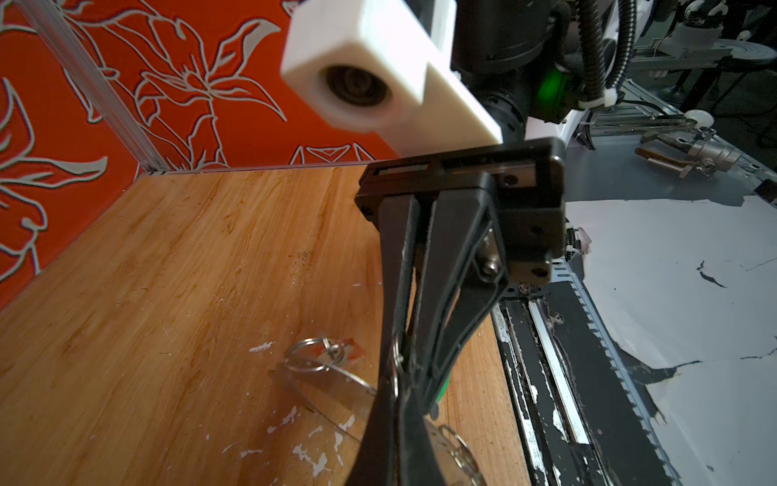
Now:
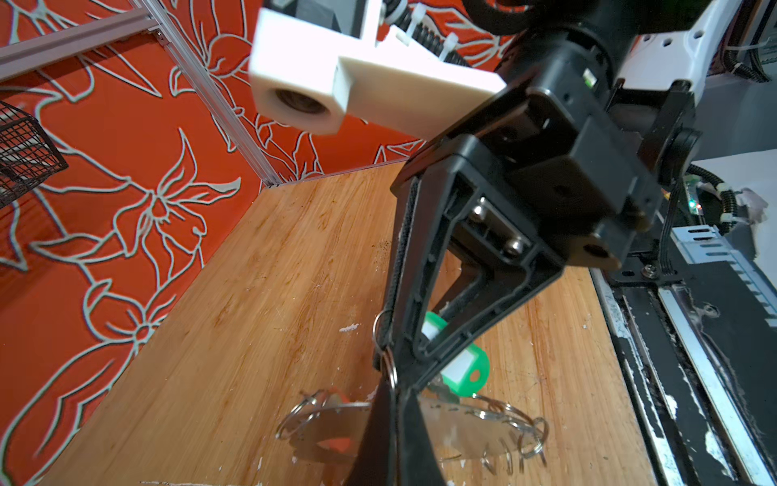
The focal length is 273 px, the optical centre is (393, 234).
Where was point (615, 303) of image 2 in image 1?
[501, 314]
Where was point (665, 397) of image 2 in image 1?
[530, 387]
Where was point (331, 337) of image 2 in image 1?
[238, 358]
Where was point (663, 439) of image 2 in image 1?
[528, 420]
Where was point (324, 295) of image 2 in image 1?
[230, 310]
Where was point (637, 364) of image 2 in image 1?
[514, 363]
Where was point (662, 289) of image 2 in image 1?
[531, 302]
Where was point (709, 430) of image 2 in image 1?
[555, 408]
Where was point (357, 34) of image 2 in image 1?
moved
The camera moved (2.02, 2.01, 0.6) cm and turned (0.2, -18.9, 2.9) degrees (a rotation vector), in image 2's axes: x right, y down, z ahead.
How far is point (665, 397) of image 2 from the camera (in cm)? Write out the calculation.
Match in image 1: (530, 387)
Lens distortion: small, but non-square pixels can throw off triangulation
Estimated depth: about 22.7 cm
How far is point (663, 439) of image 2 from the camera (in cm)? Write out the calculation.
Match in image 1: (528, 420)
Lens distortion: small, but non-square pixels can throw off triangulation
Estimated depth: about 21.2 cm
